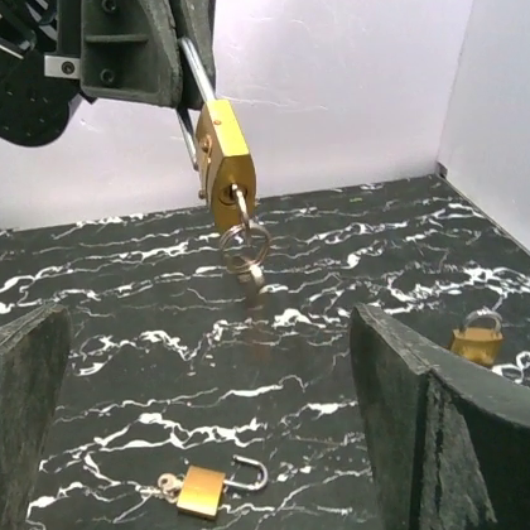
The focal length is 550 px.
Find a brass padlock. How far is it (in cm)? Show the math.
Pixel: (477, 340)
Opposite edges: (461, 327), (501, 344)
Apparent span = √((501 - 461)² + (344 - 327)²) = 43 px
Actual span ≈ 4.2 cm
Depth = focal length · actual span / apparent span = 550 · 4.2 / 43 = 53.7 cm
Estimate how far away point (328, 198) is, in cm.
82.3
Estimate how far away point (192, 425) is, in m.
0.50
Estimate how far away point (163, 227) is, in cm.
75.6
